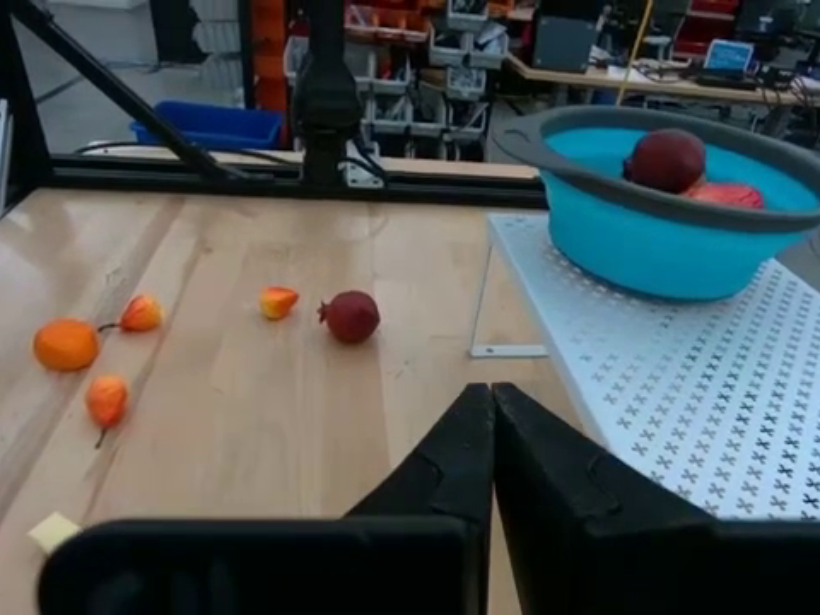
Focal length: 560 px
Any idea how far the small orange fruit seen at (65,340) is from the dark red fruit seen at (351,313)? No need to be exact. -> Roughly 22 cm.
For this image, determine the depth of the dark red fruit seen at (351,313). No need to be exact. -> Roughly 49 cm.
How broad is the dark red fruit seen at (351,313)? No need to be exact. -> Roughly 5 cm.
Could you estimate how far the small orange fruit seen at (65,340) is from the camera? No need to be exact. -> Roughly 43 cm.
